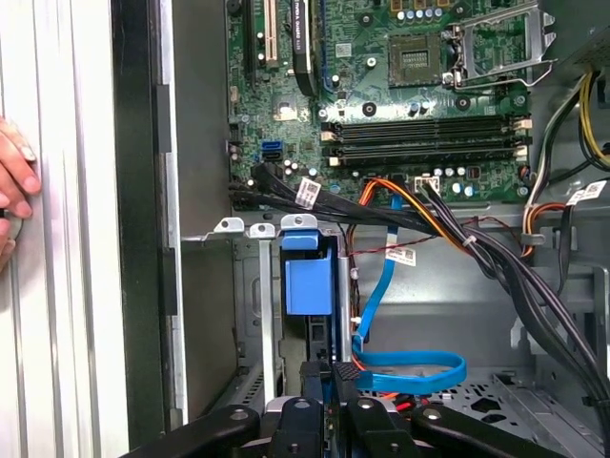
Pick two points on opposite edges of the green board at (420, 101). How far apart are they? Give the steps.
Physical size ≈ 24.4 cm
Endpoints: (230, 101), (527, 101)
Apparent size = 527 - 230 = 297 px
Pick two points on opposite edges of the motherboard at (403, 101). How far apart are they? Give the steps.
Physical size ≈ 24.6 cm
Endpoints: (229, 101), (528, 101)
Apparent size = 528 - 229 = 299 px
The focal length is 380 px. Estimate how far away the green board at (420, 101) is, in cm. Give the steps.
Depth = focal length × physical size / apparent size = 380 × 24.4 / 297 = 31.2 cm
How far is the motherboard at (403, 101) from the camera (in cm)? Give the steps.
Depth = focal length × physical size / apparent size = 380 × 24.6 / 299 = 31.3 cm
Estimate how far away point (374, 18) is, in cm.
31.4
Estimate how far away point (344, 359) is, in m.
0.19
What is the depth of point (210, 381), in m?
0.26
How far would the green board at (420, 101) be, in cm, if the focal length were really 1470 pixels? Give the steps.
Depth = focal length × physical size / apparent size = 1470 × 24.4 / 297 = 120.8 cm
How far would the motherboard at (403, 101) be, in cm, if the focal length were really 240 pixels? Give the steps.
Depth = focal length × physical size / apparent size = 240 × 24.6 / 299 = 19.7 cm
